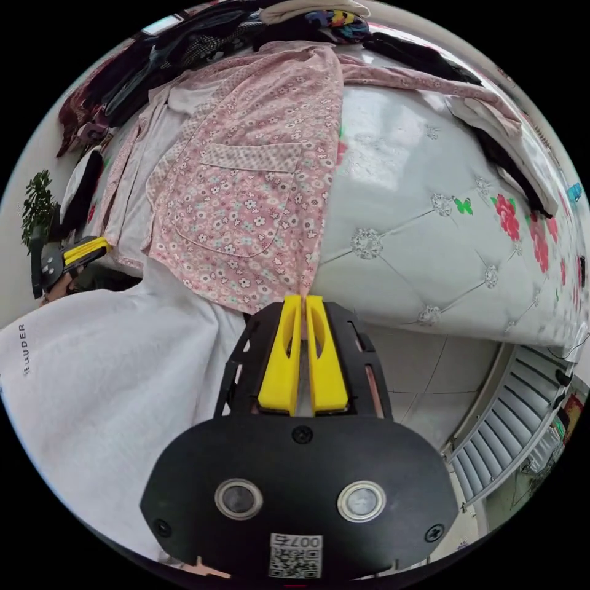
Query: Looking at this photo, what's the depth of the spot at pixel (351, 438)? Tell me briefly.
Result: About 41 millimetres.
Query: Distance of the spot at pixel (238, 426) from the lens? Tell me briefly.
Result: Roughly 45 millimetres.
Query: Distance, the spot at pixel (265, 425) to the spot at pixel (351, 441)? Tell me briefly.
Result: Straight line: 28 millimetres.
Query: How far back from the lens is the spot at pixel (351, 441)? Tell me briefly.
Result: It's about 40 millimetres away.
